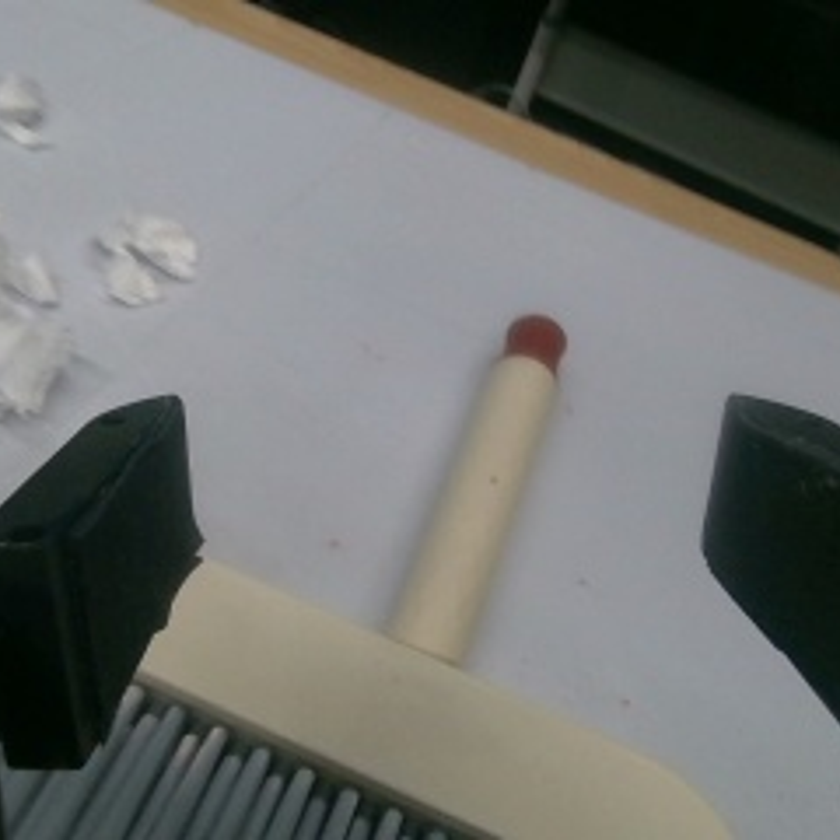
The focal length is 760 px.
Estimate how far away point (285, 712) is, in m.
0.154
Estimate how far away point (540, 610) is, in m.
0.213
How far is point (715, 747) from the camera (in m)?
0.198
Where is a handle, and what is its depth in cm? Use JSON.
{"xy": [435, 621], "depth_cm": 19.0}
